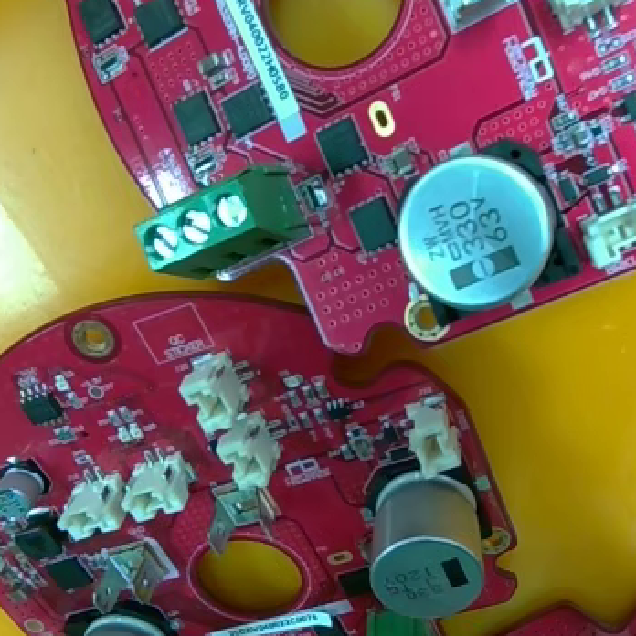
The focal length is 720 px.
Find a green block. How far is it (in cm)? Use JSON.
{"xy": [258, 209], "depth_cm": 8.3}
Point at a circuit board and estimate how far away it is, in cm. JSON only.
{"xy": [569, 26], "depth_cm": 8.0}
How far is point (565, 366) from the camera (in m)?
0.113
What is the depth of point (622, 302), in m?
0.109
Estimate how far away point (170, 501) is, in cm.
10.6
